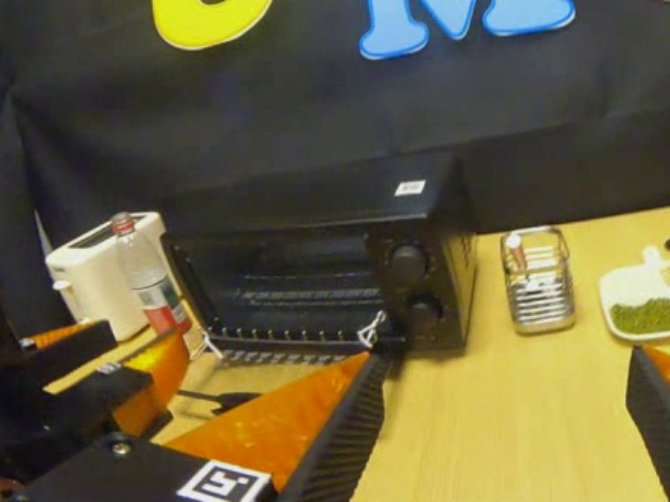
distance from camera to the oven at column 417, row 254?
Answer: Approx. 17.9 inches
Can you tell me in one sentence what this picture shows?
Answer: A robot gripper's view of a light wooden tabletop with a black toaster oven, a white toaster, a plastic bottle, a wire basket and a white dish of something green, set in front of a dark cloth backdrop with colourful letters.
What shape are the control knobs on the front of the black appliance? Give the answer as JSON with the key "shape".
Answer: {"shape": "round"}
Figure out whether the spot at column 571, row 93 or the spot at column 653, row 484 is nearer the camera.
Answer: The spot at column 653, row 484
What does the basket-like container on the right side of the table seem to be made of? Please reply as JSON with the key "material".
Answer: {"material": "metal"}
